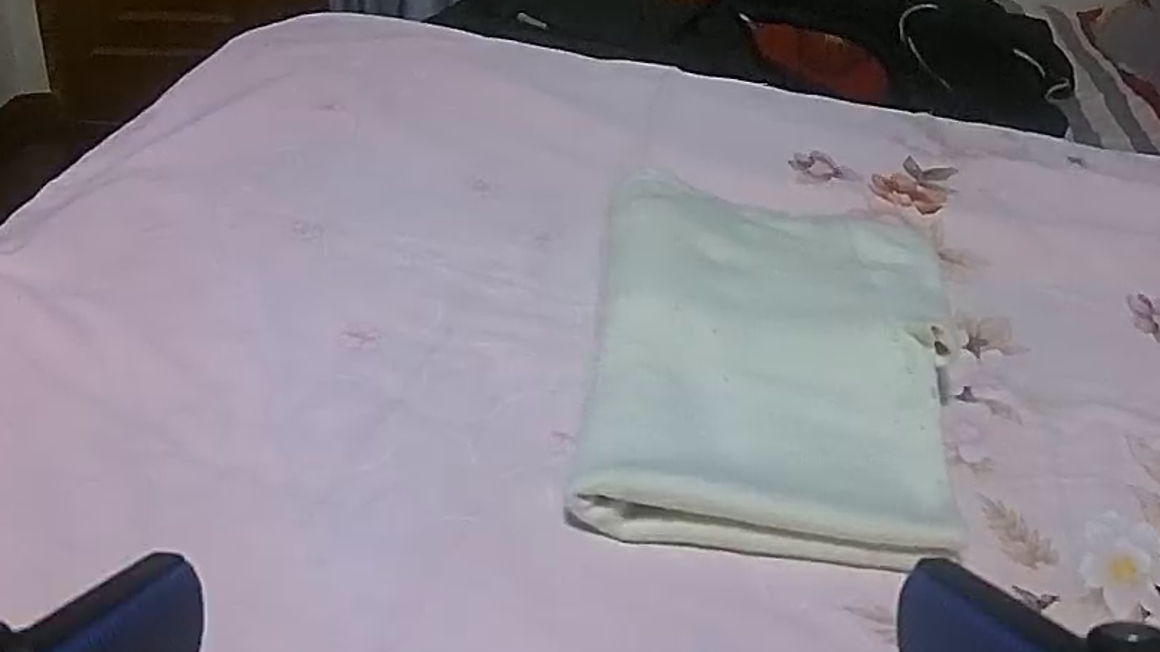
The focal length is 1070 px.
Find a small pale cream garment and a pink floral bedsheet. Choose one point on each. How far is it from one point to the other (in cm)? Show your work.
Small pale cream garment: pixel (770, 410), depth: about 53.1 cm
Pink floral bedsheet: pixel (296, 345), depth: about 56.4 cm
Gap in the image plane: about 25.0 cm
Depth gap = 56.4 - 53.1 = 3.3 cm
Straight-line distance = sqrt(gap in the image plane^2 + depth gap^2) = sqrt(25.0^2 + 3.3^2) = 25.2 cm
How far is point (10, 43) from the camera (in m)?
2.596
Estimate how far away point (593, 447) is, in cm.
48.8
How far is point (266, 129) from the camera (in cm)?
76.0
